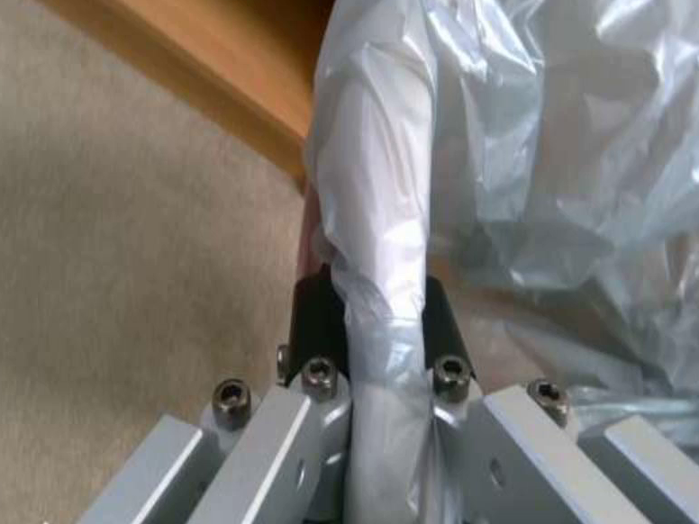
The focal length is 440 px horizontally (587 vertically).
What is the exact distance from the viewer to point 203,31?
421 millimetres

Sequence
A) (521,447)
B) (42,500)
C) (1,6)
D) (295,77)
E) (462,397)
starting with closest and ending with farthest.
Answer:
(521,447) < (462,397) < (42,500) < (1,6) < (295,77)

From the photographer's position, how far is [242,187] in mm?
480

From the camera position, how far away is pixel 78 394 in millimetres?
332

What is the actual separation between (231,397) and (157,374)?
315 mm

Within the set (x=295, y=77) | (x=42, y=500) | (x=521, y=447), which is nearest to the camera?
(x=521, y=447)

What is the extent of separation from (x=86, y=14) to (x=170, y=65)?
3.14 inches

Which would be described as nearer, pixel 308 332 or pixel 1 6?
pixel 308 332

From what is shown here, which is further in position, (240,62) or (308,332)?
(240,62)

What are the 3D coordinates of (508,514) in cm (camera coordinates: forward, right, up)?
(8.4, 2.9, -3.5)

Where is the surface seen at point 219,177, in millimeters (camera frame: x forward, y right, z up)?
(465, -140, 68)

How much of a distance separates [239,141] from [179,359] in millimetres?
199

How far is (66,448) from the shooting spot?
0.318m

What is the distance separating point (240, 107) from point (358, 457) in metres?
0.409

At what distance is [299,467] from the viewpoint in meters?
0.086

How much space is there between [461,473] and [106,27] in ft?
1.462

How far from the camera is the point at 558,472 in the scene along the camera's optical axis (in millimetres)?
73

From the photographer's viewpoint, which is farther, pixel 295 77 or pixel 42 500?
pixel 295 77

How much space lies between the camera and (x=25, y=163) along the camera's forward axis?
34.9cm

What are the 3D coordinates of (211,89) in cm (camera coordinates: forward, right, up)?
(44.4, -14.3, 13.3)

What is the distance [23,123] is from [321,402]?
391 mm

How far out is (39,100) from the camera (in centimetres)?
36.8

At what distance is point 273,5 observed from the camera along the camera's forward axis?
1.620ft
